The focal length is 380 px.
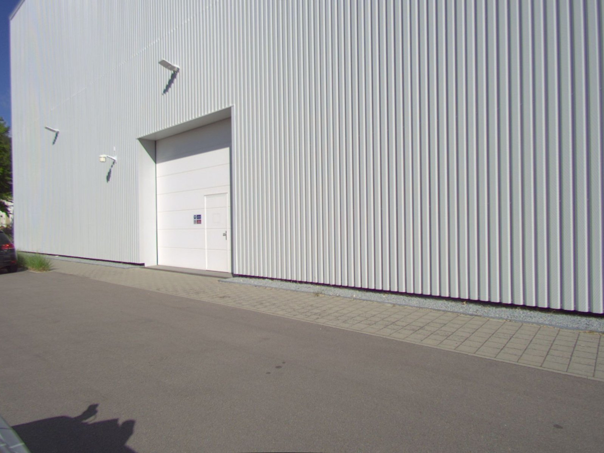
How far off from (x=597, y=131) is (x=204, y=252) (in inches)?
376

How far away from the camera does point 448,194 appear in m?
6.22

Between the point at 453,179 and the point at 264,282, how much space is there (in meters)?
4.55

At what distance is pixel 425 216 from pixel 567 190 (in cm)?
196

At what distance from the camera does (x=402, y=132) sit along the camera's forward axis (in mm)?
6738

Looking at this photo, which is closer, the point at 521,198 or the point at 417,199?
the point at 521,198

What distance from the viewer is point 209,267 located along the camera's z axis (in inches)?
446

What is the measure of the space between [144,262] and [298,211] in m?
7.31

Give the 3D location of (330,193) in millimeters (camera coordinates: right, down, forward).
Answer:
(567, -658, 7641)

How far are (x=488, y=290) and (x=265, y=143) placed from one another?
5.56 m

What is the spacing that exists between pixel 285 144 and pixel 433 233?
376 centimetres

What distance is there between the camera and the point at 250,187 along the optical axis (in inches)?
360

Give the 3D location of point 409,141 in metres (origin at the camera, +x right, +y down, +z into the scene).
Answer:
(1.86, -1.44, 6.63)

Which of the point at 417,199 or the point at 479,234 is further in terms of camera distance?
the point at 417,199

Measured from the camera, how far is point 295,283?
27.4ft

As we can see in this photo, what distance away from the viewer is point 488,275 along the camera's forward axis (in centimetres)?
586

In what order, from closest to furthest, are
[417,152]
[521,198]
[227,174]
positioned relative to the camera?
[521,198] → [417,152] → [227,174]

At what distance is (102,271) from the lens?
12.1m

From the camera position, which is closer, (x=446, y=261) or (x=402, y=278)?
(x=446, y=261)

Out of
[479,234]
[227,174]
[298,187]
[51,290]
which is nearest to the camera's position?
[479,234]

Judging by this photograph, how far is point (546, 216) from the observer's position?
540 cm

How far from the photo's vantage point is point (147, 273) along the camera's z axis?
11329 millimetres

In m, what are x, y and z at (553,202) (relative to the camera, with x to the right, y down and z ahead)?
(3.48, -0.32, 5.40)
